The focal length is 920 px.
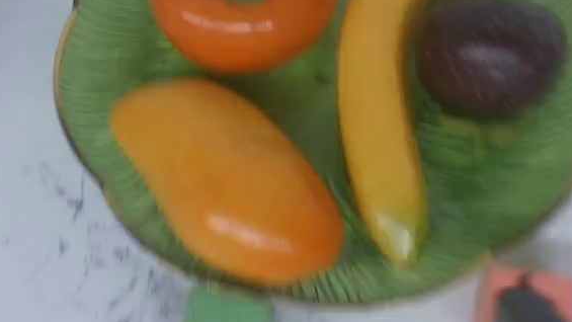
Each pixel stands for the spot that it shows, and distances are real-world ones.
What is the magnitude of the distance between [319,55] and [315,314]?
129 millimetres

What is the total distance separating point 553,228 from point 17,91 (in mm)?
270

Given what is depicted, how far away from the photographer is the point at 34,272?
43.5 centimetres

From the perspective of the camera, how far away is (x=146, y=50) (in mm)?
457

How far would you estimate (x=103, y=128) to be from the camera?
43.0 cm

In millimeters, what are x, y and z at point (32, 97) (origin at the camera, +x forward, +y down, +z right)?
(464, -33, -130)

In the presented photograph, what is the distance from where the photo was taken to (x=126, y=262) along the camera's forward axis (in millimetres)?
434

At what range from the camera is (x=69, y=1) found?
0.481 metres

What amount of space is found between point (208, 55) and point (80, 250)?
0.113m

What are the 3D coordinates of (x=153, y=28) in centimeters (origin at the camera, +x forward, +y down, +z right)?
(46.0, -6.7, -6.7)

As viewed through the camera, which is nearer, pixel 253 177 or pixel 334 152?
pixel 253 177

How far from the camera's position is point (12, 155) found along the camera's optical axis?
45.5 centimetres

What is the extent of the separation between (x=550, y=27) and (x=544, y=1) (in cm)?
4.0

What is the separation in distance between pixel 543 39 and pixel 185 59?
17.1cm

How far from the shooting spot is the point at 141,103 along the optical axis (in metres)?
0.403

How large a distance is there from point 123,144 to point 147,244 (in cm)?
4.6

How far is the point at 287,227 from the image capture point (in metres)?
0.380

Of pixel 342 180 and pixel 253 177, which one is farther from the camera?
pixel 342 180

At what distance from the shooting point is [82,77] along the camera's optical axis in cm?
43.1

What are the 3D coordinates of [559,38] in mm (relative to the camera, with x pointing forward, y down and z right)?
(402, -52, 116)
